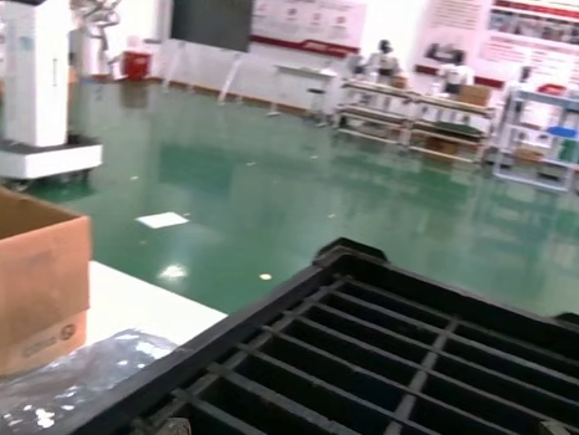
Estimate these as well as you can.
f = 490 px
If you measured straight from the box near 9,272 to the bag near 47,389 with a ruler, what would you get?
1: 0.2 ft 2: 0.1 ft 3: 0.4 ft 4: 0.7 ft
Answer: 3: 0.4 ft
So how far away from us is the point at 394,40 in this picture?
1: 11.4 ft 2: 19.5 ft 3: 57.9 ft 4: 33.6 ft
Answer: 2: 19.5 ft
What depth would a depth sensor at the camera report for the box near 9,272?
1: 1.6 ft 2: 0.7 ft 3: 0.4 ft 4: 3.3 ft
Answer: 1: 1.6 ft
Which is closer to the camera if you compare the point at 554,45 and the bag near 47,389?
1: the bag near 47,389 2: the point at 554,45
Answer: 1: the bag near 47,389
